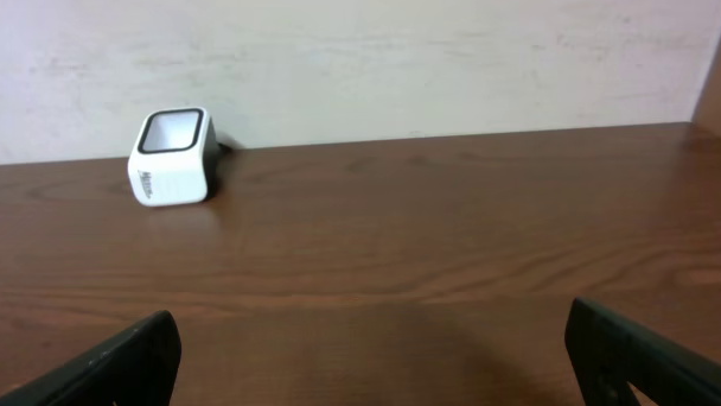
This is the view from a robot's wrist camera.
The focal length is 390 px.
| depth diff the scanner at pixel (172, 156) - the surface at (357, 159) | -0.11 metres |
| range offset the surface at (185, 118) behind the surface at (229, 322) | 0.18 metres |
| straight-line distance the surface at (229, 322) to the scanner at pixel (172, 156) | 0.23 metres |
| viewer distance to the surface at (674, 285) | 0.32 metres |
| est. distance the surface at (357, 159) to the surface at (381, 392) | 0.36 metres |
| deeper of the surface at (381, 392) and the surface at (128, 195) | the surface at (128, 195) |
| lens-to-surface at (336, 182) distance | 0.51 metres |
